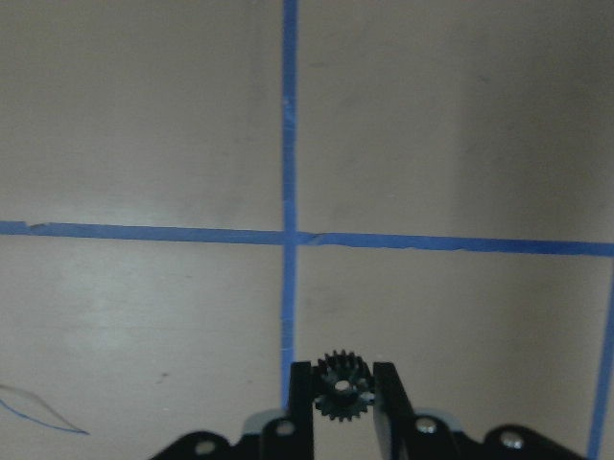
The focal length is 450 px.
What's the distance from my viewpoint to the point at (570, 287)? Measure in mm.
311 millimetres
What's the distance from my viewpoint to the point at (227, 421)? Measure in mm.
334 millimetres
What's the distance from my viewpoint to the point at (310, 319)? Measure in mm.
319 millimetres
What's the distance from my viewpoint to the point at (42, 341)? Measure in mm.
325 millimetres
